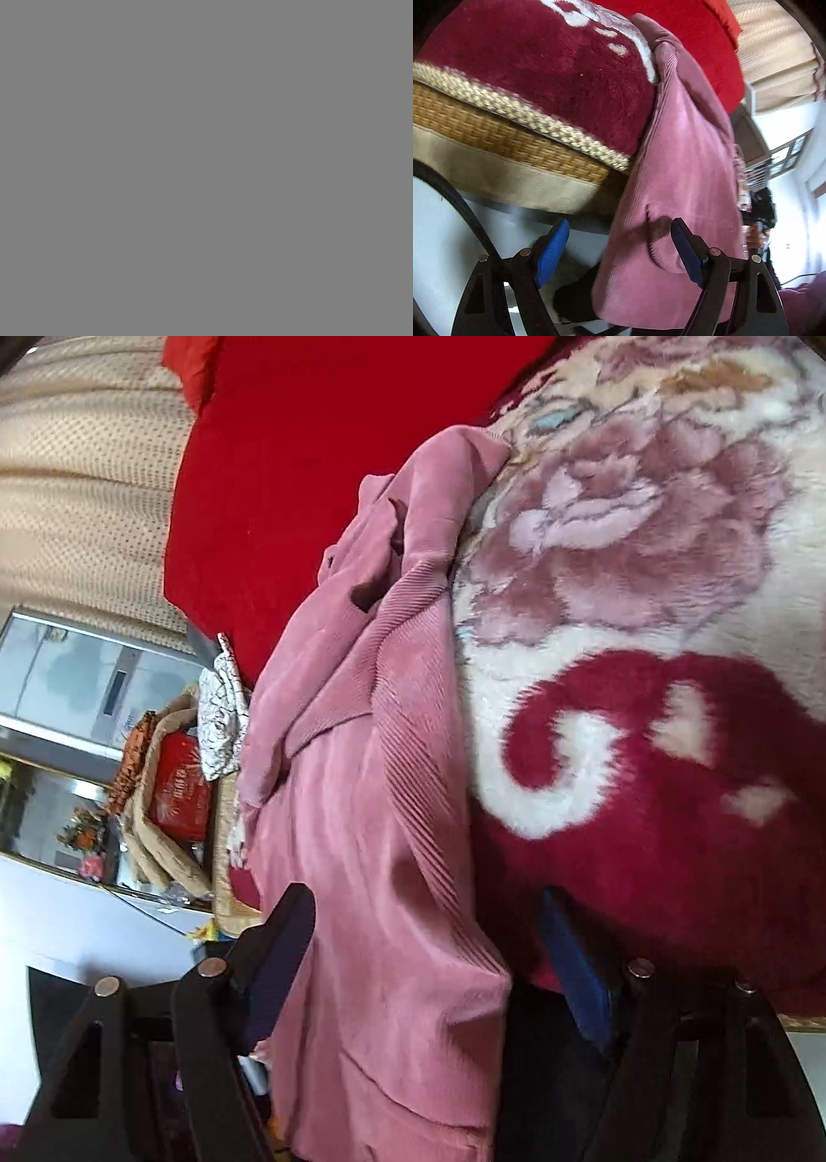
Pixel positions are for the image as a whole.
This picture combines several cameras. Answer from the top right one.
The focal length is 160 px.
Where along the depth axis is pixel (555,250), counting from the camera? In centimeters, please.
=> Around 8.3 cm.
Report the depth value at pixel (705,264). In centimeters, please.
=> Around 6.6 cm.
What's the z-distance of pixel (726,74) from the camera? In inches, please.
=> Around 21.2 in.
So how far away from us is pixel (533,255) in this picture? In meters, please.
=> Around 0.070 m.
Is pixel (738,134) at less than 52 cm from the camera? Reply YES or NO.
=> NO.
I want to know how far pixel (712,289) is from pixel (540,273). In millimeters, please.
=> Around 82 mm.
